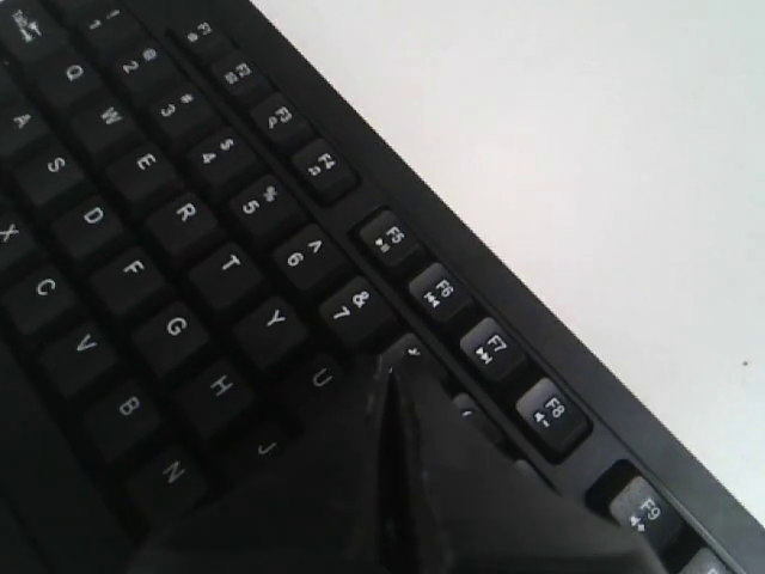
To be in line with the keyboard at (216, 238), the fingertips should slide 4.4 cm left.
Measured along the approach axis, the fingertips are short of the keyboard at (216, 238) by 4.5 cm.
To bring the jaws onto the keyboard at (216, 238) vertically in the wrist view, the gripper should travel 2.6 cm up.
